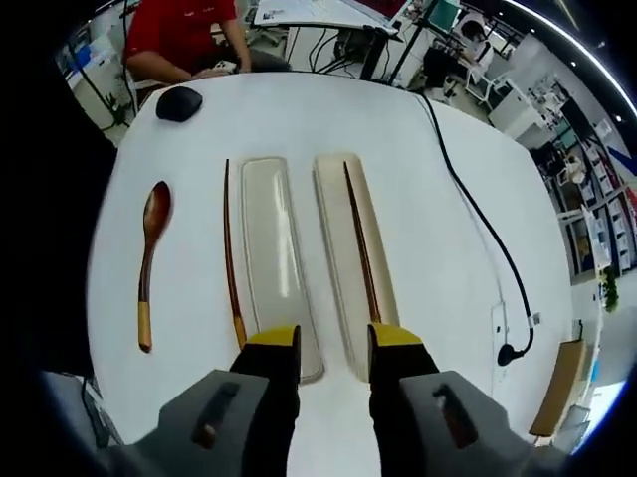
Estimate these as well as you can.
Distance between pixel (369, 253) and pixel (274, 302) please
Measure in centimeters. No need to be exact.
10 cm
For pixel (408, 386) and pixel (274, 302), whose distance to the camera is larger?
pixel (274, 302)
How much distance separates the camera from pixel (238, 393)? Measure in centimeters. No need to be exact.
5 cm
